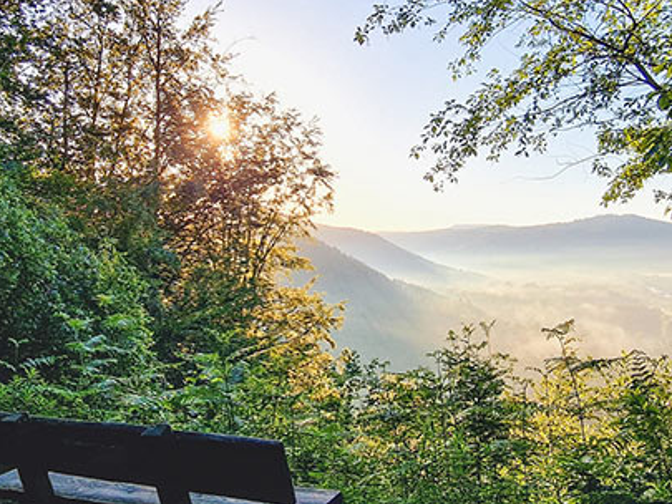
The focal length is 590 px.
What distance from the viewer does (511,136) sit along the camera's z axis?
31.8ft

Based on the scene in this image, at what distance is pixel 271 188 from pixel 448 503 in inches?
615

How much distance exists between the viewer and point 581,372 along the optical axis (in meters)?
6.56

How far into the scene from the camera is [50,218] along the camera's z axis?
10849mm

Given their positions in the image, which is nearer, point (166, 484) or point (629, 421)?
point (166, 484)

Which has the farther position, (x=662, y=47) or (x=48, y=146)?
(x=48, y=146)

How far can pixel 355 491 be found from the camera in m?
5.68

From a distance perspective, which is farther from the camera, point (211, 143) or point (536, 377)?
point (211, 143)

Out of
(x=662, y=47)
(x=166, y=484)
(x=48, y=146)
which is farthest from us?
(x=48, y=146)

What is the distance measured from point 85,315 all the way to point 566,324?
6783 millimetres

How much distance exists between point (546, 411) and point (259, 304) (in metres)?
10.6

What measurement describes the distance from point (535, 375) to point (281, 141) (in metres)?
14.7

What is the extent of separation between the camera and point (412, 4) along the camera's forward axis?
31.9 ft

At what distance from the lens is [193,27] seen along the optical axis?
1839 centimetres

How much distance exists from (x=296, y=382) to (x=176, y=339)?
2696 mm

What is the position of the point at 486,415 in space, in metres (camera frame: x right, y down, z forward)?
(1.59, 1.64, 6.49)

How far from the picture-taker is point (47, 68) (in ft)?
54.6

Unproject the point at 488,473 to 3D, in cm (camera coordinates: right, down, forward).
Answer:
(148, 207, 604)

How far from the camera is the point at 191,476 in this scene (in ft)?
12.6

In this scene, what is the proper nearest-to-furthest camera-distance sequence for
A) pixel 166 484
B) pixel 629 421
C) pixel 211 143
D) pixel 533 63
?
pixel 166 484
pixel 629 421
pixel 533 63
pixel 211 143

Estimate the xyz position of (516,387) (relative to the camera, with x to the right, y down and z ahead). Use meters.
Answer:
(2.04, 1.44, 6.90)

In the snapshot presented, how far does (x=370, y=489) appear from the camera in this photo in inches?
227

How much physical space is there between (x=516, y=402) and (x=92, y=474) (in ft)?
14.4
